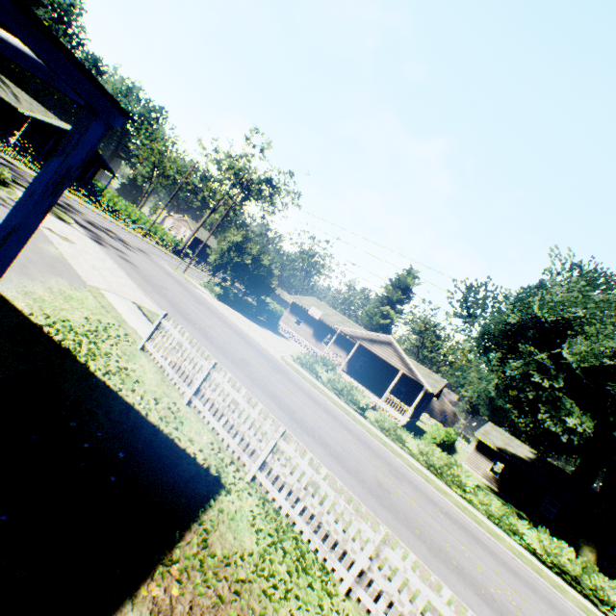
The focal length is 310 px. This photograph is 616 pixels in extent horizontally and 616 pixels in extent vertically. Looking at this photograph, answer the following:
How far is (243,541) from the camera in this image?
16.0ft

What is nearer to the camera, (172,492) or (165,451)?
(172,492)

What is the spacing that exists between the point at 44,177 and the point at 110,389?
4.01 metres

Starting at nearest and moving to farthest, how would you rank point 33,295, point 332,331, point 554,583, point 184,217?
point 33,295
point 554,583
point 332,331
point 184,217

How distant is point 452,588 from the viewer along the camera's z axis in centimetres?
775

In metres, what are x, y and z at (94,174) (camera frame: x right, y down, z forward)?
(-32.21, -20.14, 46.53)

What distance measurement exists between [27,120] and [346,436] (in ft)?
175

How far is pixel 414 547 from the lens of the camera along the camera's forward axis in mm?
8484

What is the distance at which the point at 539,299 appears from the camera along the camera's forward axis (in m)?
18.4

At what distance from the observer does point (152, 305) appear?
45.1 feet

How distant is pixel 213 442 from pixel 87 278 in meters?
8.77

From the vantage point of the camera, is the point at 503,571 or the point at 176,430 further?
the point at 503,571

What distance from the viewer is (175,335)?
854 cm

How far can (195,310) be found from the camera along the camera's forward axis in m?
18.9

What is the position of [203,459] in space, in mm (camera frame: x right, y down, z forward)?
(-2066, 2999, 6094)

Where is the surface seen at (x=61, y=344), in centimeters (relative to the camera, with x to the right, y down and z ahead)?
(-522, 76, 652)

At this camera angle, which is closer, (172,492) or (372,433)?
(172,492)

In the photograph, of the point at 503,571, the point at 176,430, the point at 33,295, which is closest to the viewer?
the point at 176,430

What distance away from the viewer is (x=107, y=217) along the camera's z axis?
34.5 meters

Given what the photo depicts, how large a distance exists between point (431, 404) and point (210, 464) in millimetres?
74682

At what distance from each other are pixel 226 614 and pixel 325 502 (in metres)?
2.44

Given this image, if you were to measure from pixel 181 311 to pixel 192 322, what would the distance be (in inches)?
49.3

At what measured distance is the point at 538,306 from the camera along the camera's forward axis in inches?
722
